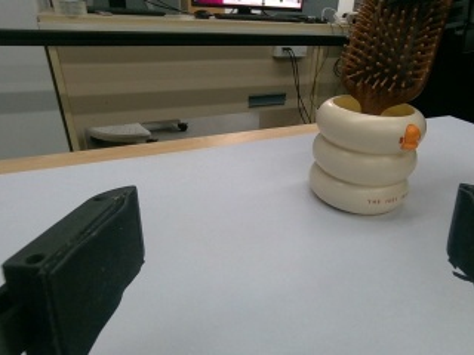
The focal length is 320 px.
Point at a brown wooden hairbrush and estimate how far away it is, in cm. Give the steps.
Pixel: (388, 55)
Opposite edges: (350, 38), (432, 65)
Apparent size = sqrt((432 - 350)**2 + (65 - 38)**2) = 86 px
Real size ~ 7.9 cm
Depth = focal length * real size / apparent size = 320 * 7.9 / 86 = 29.4 cm
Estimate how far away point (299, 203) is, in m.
0.33
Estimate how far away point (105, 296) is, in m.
0.07
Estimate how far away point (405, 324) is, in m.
0.21
